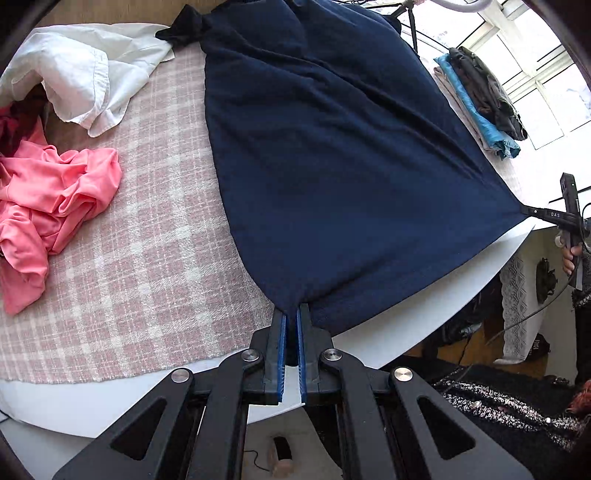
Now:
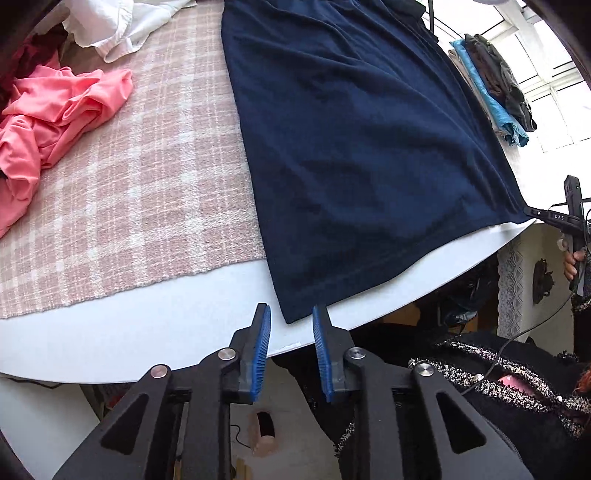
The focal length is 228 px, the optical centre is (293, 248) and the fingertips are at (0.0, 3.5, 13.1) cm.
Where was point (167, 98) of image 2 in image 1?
[158, 186]
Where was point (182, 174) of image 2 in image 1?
[185, 271]
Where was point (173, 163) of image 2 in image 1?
[175, 260]
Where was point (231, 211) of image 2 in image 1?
[234, 304]
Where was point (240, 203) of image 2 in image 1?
[242, 296]
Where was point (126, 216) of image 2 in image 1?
[141, 311]
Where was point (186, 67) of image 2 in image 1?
[171, 145]
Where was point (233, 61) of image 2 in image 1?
[218, 137]
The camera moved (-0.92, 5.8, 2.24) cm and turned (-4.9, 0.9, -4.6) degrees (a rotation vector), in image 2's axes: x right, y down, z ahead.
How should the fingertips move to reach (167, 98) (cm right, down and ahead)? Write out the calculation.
Match in image 1: (158, 186)
Lens distortion: too large to triangulate
Depth by eye ≈ 16.0 cm
Right of the camera ≈ -12.2 cm
Down from the camera ≈ -14.6 cm
From the fingertips = (right, down, depth) - fingertips = (-12.2, -14.6, 16.0) - (0.0, 3.5, 13.1) = (-12.2, -18.1, 2.9) cm
Is that point where the fingertips would close? no
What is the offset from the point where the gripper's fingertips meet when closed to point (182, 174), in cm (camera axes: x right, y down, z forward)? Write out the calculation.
Match in image 1: (185, 271)
Lens distortion: too large to triangulate
Depth by eye ≈ 16.4 cm
Right of the camera ≈ -9.2 cm
Down from the camera ≈ -6.1 cm
From the fingertips = (right, down, depth) - fingertips = (-9.2, -6.1, 16.4) - (0.0, 3.5, 13.1) = (-9.2, -9.6, 3.3) cm
Is that point where the fingertips would close? no
